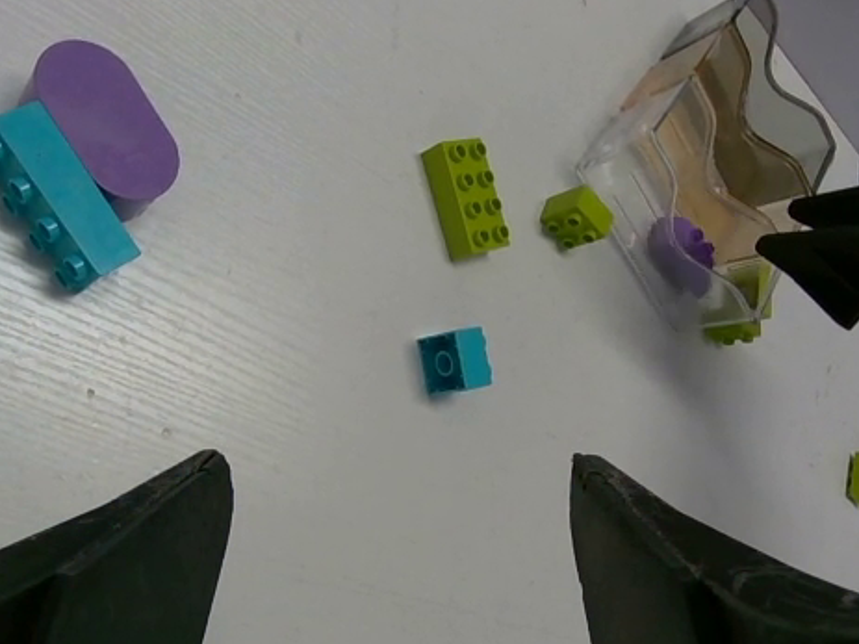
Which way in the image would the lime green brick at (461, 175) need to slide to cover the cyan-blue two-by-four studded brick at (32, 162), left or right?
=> Left.
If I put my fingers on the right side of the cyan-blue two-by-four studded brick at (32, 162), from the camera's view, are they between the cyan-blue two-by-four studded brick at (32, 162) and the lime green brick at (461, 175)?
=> Yes.
